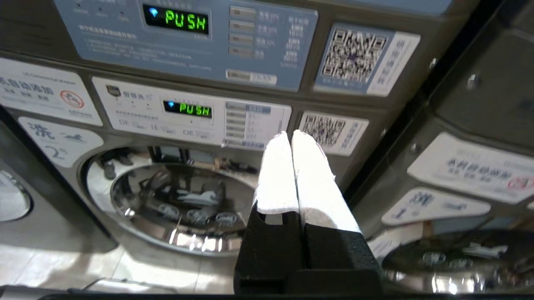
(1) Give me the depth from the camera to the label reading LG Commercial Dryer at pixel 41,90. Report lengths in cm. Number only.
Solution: 40.3
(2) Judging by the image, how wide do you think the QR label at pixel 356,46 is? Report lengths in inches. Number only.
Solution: 2.5
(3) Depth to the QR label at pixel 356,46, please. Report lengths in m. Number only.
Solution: 0.309
